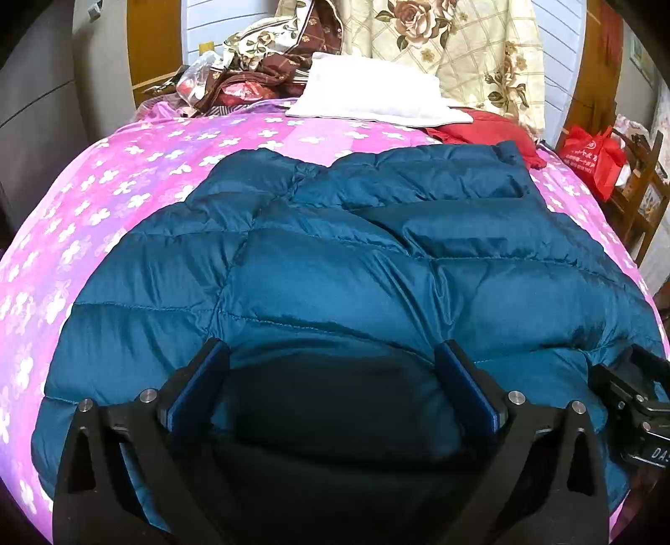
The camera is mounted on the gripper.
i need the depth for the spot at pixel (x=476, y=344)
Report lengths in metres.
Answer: The spot at pixel (x=476, y=344) sits about 0.100 m away.
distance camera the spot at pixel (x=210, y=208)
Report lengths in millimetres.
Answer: Roughly 155 mm.
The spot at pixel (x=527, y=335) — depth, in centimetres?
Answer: Looks like 9.2 cm.
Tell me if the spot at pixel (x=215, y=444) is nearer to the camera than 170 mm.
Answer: yes
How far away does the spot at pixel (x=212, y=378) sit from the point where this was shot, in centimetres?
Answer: It's about 8.5 cm away.
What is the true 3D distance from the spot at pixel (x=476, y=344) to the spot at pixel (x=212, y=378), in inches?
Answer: About 4.4 in, straight-line.
